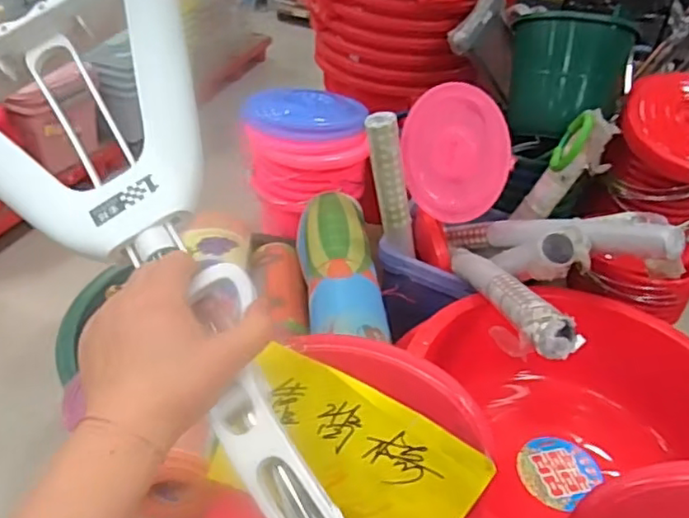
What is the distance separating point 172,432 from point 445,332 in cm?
97.2

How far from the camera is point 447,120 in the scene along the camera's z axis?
1452 millimetres

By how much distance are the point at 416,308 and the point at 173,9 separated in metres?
1.070

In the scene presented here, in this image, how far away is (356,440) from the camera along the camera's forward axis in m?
0.674

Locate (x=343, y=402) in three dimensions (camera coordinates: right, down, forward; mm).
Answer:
(0, 157, 664)

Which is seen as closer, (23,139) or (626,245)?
(626,245)

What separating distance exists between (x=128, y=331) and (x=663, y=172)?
165.1cm

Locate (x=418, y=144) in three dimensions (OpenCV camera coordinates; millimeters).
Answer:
(187, -282, 1538)

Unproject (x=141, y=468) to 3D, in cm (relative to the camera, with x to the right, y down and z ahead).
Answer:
(-10.5, 10.9, 31.5)

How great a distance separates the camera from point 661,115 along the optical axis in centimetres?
155.2

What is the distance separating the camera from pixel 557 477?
47.09 inches

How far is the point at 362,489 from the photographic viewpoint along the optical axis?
69.6 centimetres

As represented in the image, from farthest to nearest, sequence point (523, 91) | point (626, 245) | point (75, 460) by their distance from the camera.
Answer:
1. point (523, 91)
2. point (626, 245)
3. point (75, 460)

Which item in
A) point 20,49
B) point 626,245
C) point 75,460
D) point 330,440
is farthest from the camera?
point 626,245

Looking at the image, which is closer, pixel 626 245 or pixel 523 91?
pixel 626 245

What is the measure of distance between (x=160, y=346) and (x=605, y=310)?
116.6cm

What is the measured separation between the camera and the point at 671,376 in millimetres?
1208

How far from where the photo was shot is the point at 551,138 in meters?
1.579

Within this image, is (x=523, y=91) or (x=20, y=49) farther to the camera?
(x=523, y=91)

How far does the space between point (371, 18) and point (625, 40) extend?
2.212ft

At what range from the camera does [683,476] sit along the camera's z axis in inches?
22.37

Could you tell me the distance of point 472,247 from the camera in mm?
1597

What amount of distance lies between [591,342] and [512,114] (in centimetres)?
72.3
